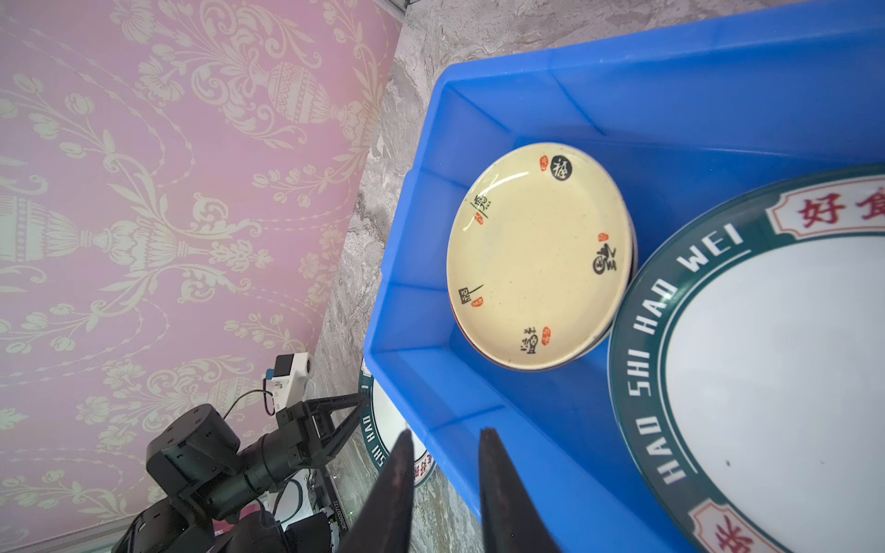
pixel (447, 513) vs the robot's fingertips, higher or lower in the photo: lower
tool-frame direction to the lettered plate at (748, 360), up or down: down
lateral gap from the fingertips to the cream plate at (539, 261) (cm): right: 7
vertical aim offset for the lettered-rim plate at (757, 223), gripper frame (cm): up: 4
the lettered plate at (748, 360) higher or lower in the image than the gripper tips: higher
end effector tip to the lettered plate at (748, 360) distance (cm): 16
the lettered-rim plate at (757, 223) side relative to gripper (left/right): right
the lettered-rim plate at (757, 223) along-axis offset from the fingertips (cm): 8
